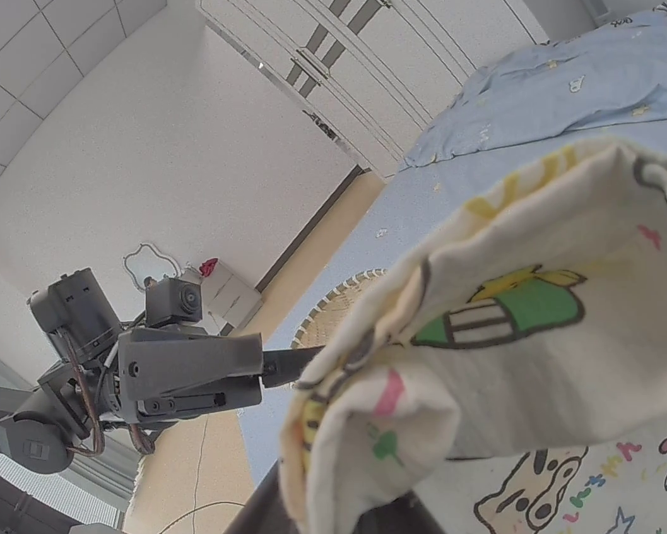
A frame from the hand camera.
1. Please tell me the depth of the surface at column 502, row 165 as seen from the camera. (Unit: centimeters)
About 66.8 centimeters from the camera.
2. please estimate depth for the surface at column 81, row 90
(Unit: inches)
103.0 inches, roughly.
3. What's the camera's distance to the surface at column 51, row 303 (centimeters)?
The camera is 17.5 centimeters from the surface at column 51, row 303.
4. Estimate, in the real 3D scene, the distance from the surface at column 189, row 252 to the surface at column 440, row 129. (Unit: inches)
Best guess: 116.0 inches.
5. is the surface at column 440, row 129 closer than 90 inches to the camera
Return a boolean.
true
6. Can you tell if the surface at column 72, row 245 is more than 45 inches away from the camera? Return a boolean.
true
